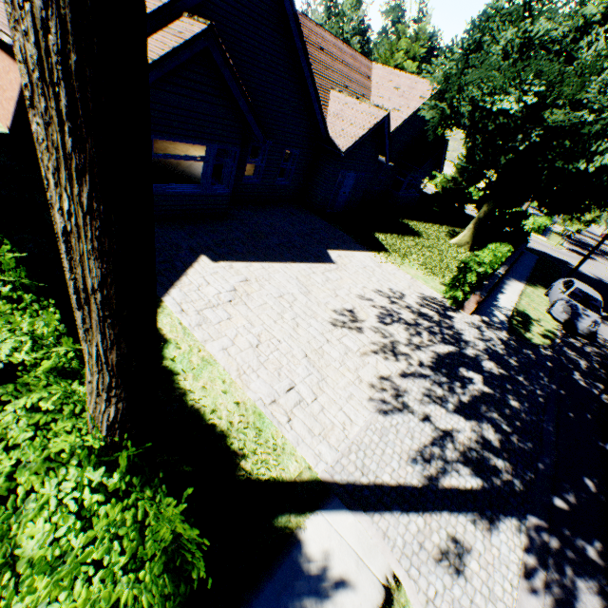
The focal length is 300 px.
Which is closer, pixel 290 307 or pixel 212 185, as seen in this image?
pixel 290 307

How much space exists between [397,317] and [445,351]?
177 cm

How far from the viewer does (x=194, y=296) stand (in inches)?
299

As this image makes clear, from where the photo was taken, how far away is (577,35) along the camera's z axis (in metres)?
14.2

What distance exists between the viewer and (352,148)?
50.1 feet

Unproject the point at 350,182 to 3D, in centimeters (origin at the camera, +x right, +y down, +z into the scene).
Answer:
(258, -678, 1702)

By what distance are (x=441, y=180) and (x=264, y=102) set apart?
2005cm

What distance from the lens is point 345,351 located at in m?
7.82

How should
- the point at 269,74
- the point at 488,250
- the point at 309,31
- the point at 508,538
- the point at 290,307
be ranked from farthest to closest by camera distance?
the point at 309,31 > the point at 488,250 > the point at 269,74 > the point at 290,307 > the point at 508,538

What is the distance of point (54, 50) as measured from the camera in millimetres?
1123

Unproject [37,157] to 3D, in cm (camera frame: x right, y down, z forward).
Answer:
(-885, -487, 1009)

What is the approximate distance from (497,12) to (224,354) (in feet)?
70.4

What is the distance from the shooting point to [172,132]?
341 inches

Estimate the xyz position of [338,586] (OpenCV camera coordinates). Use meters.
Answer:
(0.45, 3.63, 3.90)

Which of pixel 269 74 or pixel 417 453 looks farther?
pixel 269 74

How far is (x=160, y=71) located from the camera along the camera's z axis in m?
7.16

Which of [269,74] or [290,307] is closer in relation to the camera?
[290,307]

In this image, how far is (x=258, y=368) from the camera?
21.2 feet

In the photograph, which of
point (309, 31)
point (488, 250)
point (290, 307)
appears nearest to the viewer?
point (290, 307)

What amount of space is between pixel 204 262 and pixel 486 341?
32.5 feet

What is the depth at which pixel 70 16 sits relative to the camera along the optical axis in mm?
1085

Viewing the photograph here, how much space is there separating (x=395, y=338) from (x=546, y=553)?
17.2 feet

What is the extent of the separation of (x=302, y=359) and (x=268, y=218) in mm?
8192
